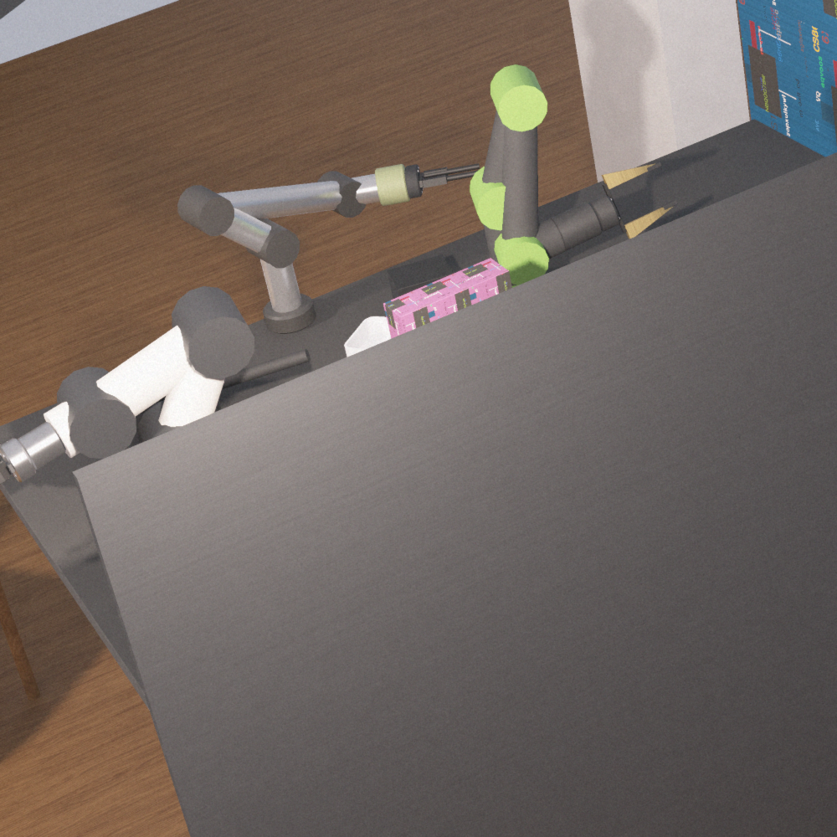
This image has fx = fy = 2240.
Along the camera's viewing axis, the spot at pixel <163, 427> is 345 centimeters out.
Depth-wise, of the spot at pixel <161, 48> and the spot at pixel <496, 177>, the nearer is the spot at pixel <496, 177>.
As the crow flies, the spot at pixel <576, 223> to the spot at pixel <724, 459> is 63 centimeters.
The spot at pixel <326, 220> appears at a camera distance of 641 centimeters.
